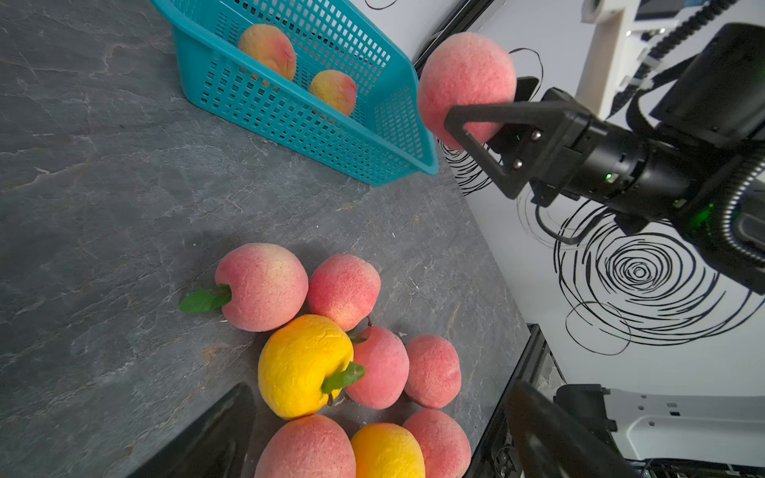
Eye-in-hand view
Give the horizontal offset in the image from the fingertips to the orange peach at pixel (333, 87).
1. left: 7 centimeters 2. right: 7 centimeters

1

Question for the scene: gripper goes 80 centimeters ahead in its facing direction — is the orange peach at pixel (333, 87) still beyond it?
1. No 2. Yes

1

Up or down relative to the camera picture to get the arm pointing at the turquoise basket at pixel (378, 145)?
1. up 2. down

1

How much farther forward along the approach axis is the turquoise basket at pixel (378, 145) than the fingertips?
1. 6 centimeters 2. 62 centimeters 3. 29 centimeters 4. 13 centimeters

3

